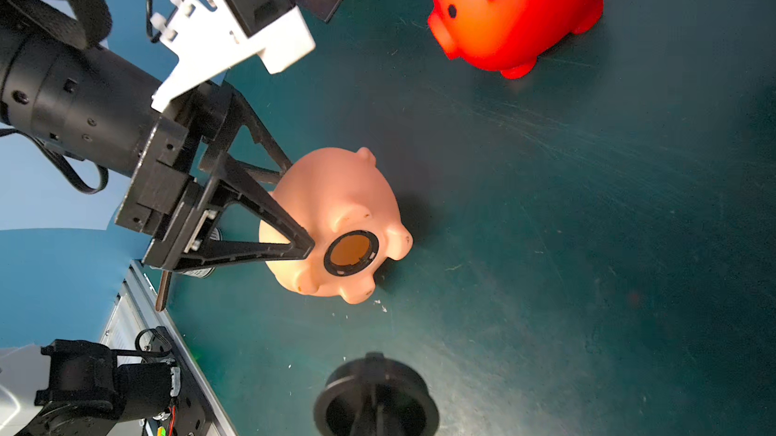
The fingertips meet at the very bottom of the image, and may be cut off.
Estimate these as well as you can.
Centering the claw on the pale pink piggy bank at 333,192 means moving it 25 mm to the left and 23 mm up.
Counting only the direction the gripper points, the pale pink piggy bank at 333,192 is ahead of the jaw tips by 150 mm.
